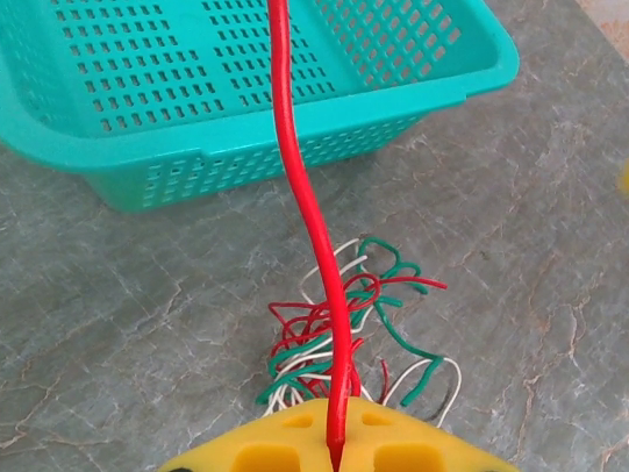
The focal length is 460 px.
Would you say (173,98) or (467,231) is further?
(467,231)

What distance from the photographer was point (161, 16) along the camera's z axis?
331mm

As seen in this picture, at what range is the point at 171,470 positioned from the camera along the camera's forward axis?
65mm

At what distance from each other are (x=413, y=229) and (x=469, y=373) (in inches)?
3.99

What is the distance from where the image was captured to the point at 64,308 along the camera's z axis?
22.8 centimetres

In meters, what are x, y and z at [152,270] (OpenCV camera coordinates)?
(-0.087, 0.019, 0.250)

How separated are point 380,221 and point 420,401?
118 millimetres

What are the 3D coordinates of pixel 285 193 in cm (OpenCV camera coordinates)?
(-1.9, -2.7, 29.8)

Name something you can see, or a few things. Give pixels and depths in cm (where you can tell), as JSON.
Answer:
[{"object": "red cable", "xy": [299, 194]}, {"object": "teal basket", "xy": [198, 145], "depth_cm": 16.9}]

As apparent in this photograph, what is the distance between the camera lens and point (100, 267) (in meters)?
0.242

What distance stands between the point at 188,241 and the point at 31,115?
117 millimetres

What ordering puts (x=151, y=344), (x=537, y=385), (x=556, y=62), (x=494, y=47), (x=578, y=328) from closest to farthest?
(x=151, y=344), (x=494, y=47), (x=537, y=385), (x=578, y=328), (x=556, y=62)

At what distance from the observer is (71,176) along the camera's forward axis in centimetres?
26.1

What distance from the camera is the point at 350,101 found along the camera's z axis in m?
0.201

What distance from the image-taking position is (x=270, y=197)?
0.293m

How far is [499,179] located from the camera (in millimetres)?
365

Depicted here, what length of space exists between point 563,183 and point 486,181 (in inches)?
3.30

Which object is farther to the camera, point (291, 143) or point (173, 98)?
point (173, 98)
